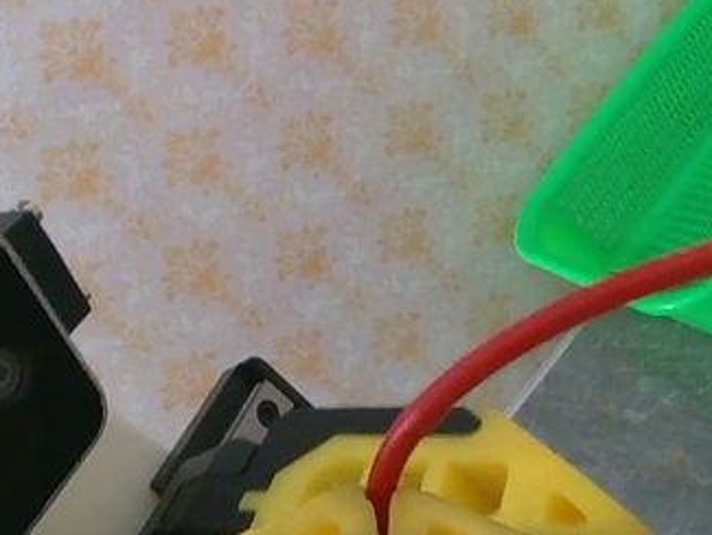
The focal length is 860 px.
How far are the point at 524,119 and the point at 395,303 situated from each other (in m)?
0.207

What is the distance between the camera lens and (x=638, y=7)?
79.5cm

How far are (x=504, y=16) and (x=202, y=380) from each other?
41.2 cm

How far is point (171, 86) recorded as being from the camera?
66.7 cm

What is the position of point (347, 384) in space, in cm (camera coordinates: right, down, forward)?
(-0.7, 10.4, 77.9)

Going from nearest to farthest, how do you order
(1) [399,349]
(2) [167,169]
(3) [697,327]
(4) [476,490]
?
(4) [476,490]
(3) [697,327]
(2) [167,169]
(1) [399,349]

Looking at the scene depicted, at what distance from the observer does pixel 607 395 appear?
683 millimetres

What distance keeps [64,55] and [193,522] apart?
1.844 feet

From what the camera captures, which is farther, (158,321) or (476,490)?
(158,321)

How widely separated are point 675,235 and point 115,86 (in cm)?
48.3

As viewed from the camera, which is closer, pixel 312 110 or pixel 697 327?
pixel 697 327

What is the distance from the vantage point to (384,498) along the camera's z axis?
0.297 feet

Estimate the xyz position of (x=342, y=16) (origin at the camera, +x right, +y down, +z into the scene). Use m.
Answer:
(-0.011, -0.208, 0.699)

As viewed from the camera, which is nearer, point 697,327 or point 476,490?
point 476,490

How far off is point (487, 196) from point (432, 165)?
2.52 inches

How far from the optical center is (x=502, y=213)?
2.604ft

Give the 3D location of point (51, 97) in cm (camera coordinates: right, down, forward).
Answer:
(-22.7, -12.7, 64.0)

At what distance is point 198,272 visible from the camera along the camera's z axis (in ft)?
2.324

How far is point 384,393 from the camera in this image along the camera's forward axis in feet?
2.602

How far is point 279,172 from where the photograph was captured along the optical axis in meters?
0.712

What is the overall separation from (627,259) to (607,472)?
0.212m

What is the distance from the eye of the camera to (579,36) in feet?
2.560

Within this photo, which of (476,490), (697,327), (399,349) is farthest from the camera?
(399,349)
